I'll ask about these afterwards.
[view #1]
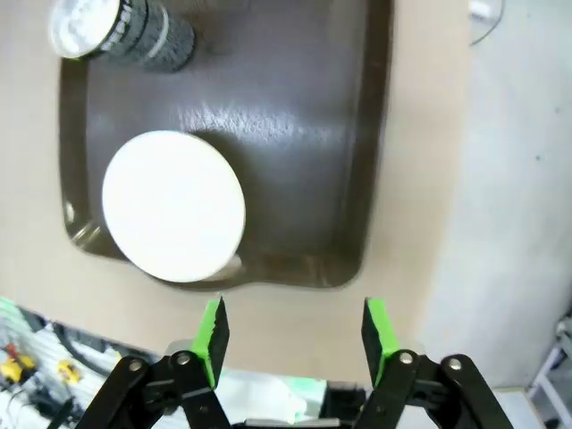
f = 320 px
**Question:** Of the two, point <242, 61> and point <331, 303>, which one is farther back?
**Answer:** Point <331, 303>

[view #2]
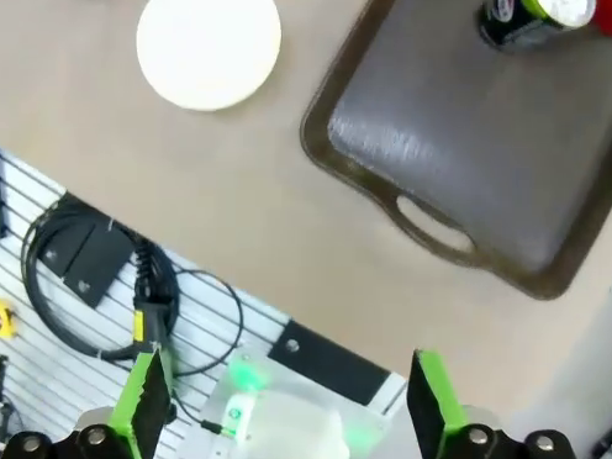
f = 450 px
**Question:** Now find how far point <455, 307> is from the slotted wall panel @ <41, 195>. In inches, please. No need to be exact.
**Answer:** About 21 inches

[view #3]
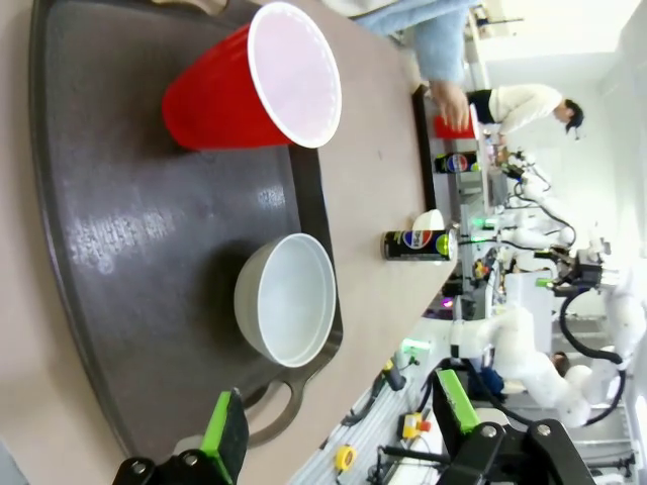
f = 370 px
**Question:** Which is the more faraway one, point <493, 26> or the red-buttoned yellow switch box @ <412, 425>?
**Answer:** Point <493, 26>

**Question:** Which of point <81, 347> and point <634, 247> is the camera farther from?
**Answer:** Point <634, 247>

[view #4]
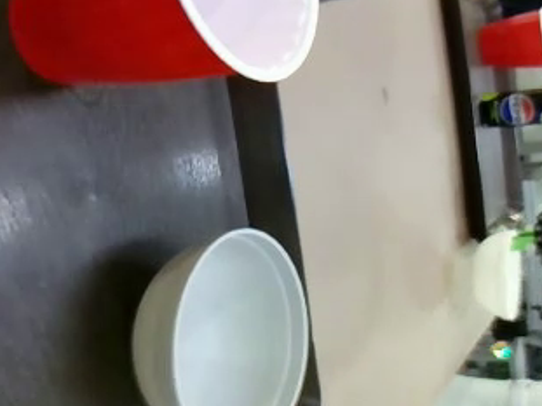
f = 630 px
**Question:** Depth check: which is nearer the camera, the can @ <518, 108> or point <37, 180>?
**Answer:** Point <37, 180>

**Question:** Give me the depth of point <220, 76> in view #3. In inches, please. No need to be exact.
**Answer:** About 8 inches

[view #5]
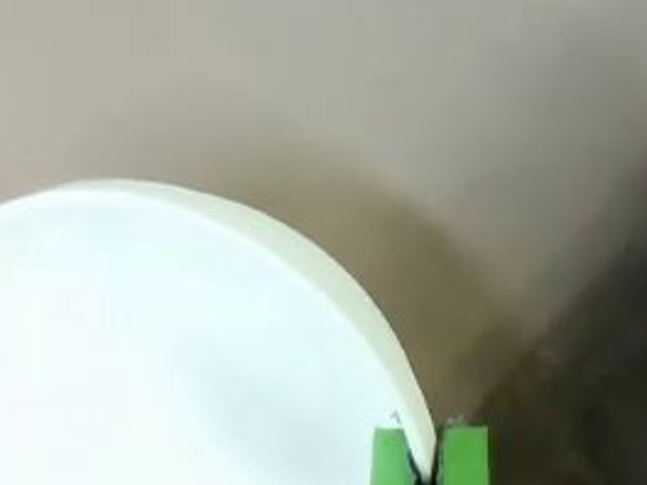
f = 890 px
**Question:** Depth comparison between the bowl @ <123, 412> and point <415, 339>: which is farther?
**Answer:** Point <415, 339>

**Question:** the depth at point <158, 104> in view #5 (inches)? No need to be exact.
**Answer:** About 9 inches

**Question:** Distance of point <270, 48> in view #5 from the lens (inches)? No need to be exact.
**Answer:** About 8 inches

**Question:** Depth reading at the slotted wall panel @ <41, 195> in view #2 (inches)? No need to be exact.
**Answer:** About 21 inches

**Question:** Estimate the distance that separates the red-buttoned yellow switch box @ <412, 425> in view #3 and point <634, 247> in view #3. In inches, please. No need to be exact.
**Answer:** About 151 inches

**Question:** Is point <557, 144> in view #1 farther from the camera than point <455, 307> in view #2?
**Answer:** Yes

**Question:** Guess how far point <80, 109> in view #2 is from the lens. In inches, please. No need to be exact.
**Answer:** About 15 inches

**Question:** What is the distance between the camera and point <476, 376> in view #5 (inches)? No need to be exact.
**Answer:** About 8 inches

